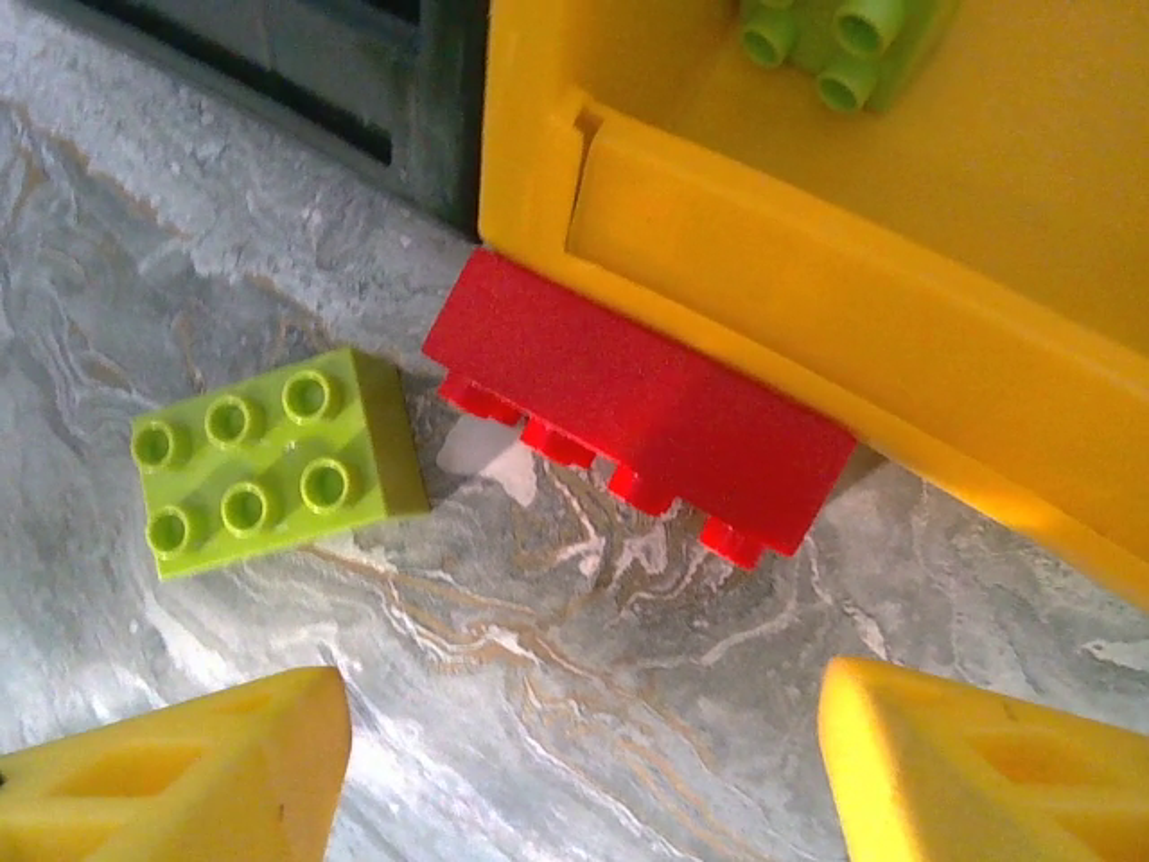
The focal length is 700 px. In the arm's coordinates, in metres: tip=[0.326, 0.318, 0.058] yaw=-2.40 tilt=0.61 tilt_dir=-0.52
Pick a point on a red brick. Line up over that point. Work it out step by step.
Red brick: pixel (638, 433)
Where the gripper would land: (627, 649)
Error right in the image ≈ 0.007 m
Error up in the image ≈ 0.036 m
Image right, in the arm's axes = (cos(yaw), sin(yaw)) = (cos(-2.40), sin(-2.40)) = (-0.737, -0.675)
Image up, in the arm's axes = (-sin(yaw), cos(yaw)) = (0.675, -0.737)
Move = error right × image right + error up × image up = 0.007 × (-0.737, -0.675) + 0.036 × (0.675, -0.737) = (0.019, -0.031) m
Target = tip + move = (0.326, 0.318) + (0.019, -0.031) = (0.345, 0.287) m
Length of the move = √(0.019² + (-0.031)²) = 0.036 m
Lined up to begin with (within 0.02 m)? 0.036 ≥ 0.02, so no
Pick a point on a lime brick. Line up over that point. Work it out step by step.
Lime brick: pixel (844, 36)
Where the gripper would land: (627, 649)
Error right in the image ≈ 0.040 m
Error up in the image ≈ 0.095 m
Image right, in the arm's axes = (cos(yaw), sin(yaw)) = (cos(-2.40), sin(-2.40)) = (-0.737, -0.675)
Image up, in the arm's axes = (-sin(yaw), cos(yaw)) = (0.675, -0.737)
Move = error right × image right + error up × image up = 0.040 × (-0.737, -0.675) + 0.095 × (0.675, -0.737) = (0.035, -0.097) m
Target = tip + move = (0.326, 0.318) + (0.035, -0.097) = (0.361, 0.221) m
Length of the move = √(0.035² + (-0.097)²) = 0.103 m
Lined up to begin with (within 0.02 m)? 0.103 ≥ 0.02, so no
